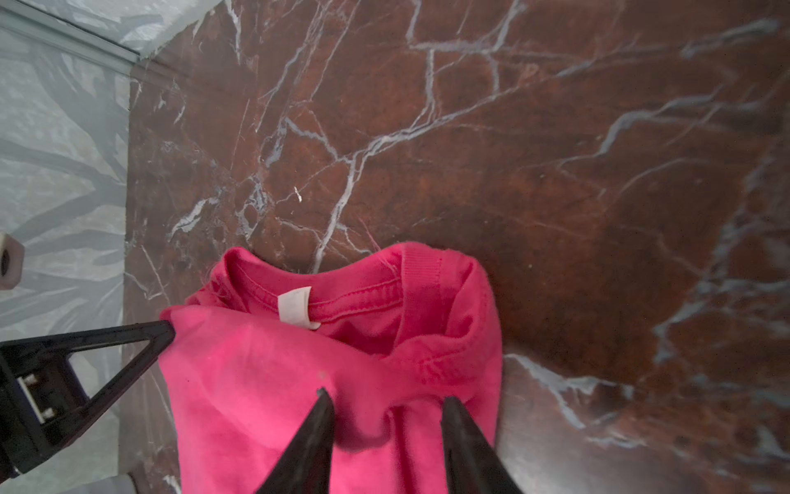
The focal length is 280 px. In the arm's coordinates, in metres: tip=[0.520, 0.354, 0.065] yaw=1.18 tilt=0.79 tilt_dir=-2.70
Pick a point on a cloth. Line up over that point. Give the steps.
Cloth: at (248, 388)
Where the gripper would land: (392, 400)
Error right in the picture ≈ -0.083 m
Error up in the picture ≈ -0.015 m, after correcting for the viewing angle (in raw pixels, the point is above the landing spot)
Picture right, in the arm's axes = (cos(yaw), sin(yaw)) = (cos(1.18), sin(1.18)) = (0.381, 0.925)
Picture up, in the arm's axes = (-sin(yaw), cos(yaw)) = (-0.925, 0.381)
Move = error right × picture right + error up × picture up = -0.083 × (0.381, 0.925) + (-0.015) × (-0.925, 0.381) = (-0.018, -0.082) m
Target = tip + move = (0.520, 0.354) + (-0.018, -0.082) = (0.502, 0.272) m
Length of the move = √((-0.018)² + (-0.082)²) = 0.084 m
Already lined up (within 0.02 m)? 0.084 ≥ 0.02, so no
